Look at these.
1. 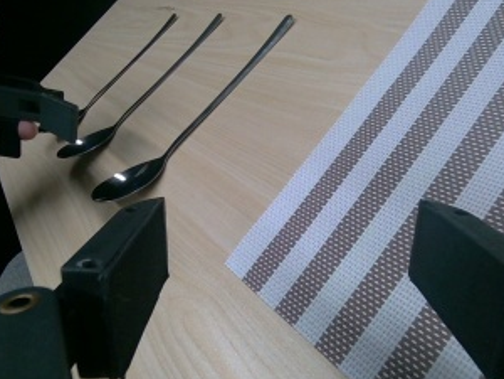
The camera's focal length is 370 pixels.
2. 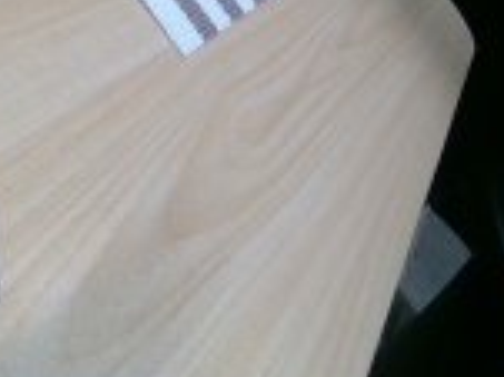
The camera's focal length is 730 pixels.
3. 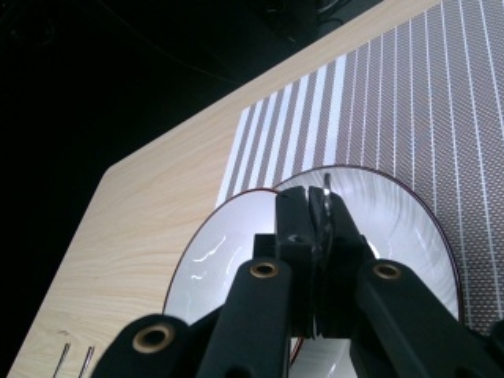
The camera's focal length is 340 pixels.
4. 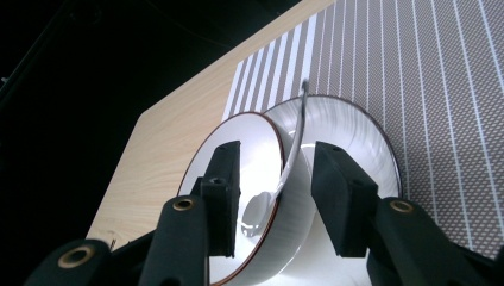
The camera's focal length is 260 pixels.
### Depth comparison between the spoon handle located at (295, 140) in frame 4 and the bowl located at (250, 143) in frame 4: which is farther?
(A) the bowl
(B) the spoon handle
A

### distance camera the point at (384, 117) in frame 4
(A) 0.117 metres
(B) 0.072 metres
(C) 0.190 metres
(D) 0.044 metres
C

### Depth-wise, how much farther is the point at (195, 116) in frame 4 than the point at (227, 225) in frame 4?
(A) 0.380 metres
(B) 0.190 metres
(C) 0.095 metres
A

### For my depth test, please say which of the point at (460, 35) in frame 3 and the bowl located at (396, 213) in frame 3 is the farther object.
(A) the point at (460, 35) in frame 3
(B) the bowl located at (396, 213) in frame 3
A

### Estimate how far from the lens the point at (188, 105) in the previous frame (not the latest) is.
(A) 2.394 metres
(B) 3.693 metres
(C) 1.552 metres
C

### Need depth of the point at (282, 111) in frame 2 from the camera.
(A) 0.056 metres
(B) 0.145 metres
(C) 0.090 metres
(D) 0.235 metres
D

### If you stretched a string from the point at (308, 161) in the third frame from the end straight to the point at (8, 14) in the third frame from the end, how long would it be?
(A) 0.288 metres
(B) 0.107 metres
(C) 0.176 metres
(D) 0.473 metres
B

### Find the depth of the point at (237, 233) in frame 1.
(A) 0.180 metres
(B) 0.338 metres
A

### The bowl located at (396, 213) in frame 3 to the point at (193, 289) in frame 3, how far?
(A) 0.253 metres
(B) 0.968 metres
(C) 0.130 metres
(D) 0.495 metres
C

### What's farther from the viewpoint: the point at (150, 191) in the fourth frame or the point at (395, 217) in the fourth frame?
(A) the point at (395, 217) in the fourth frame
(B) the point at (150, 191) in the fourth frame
B

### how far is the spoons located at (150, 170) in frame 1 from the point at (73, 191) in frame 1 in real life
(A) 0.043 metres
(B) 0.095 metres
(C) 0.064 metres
B

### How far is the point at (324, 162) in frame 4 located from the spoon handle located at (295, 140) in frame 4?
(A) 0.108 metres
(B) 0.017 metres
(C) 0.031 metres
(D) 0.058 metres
D

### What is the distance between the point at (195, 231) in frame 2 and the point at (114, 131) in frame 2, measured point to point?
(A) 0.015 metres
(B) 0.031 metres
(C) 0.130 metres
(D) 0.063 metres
B

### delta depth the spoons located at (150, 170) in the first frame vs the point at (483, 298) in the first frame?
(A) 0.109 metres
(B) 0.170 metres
B

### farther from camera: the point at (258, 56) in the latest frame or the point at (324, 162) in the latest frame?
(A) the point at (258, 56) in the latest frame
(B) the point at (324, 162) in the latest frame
A

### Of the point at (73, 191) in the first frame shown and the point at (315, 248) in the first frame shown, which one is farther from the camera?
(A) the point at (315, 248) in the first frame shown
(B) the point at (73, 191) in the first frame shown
B

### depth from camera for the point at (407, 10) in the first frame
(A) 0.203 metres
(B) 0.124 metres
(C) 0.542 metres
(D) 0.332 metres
A

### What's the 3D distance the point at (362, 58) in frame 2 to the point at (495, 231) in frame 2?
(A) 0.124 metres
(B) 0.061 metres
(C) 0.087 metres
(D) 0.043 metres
A

